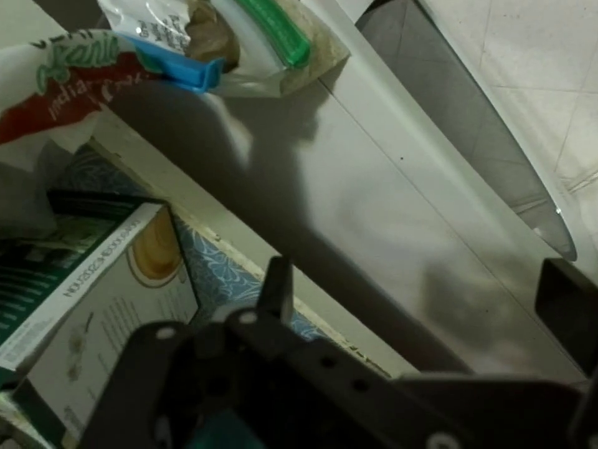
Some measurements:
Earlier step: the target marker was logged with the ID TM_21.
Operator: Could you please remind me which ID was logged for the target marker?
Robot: The target marker was logged with the ID TM_21.
Operator: Work out how far the spot at (411, 315) is from the camera's viewpoint. (in cm) Answer in a sentence.
Robot: The camera is 38.1 cm from the spot at (411, 315).
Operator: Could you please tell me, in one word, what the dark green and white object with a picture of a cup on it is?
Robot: Box
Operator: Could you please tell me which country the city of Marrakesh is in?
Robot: Morocco
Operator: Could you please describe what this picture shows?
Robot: A black gripper is held over a narrow space beside a pale panel, with a green and white box on a blue patterned surface, plastic packages closed with clips above it, and a light tiled surface at the upper right.
Operator: From the camera's point of view, is the box at (113, 312) or the spot at (509, 163) farther away? Tell me briefly.
Robot: Probably the spot at (509, 163).
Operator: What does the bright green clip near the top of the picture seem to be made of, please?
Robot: It seems to be made of plastic.
Operator: Out of the spot at (120, 414) and the spot at (300, 285), which one is the farther away? Tell me briefly.
Robot: Probably the spot at (300, 285).
